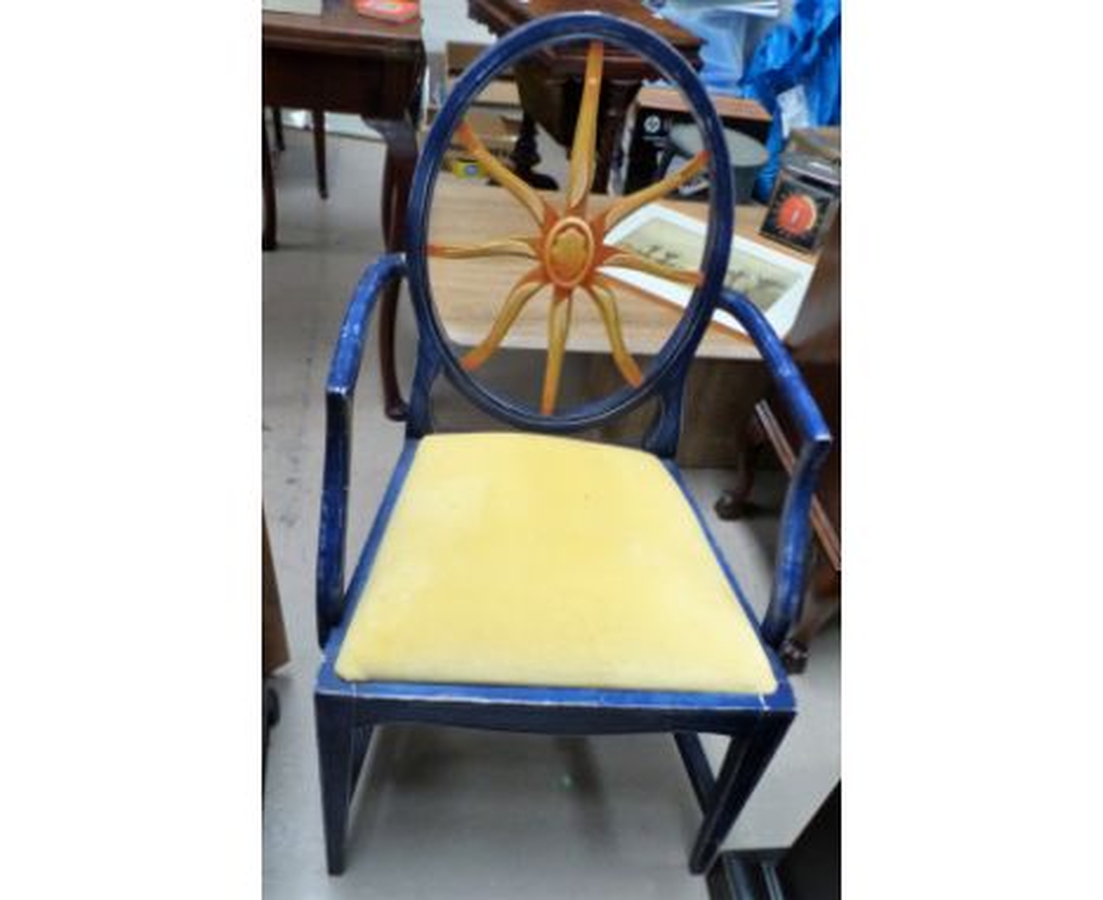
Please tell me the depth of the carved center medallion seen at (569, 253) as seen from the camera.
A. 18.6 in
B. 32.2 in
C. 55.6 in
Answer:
C
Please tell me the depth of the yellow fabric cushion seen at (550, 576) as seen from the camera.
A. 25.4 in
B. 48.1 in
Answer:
B
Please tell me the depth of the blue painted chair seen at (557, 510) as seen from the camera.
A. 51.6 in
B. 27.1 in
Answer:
A
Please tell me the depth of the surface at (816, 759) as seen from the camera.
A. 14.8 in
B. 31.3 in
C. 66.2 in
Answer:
C
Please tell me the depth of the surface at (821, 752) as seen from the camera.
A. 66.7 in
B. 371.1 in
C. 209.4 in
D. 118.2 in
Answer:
A
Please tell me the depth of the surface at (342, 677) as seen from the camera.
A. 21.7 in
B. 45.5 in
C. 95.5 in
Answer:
B
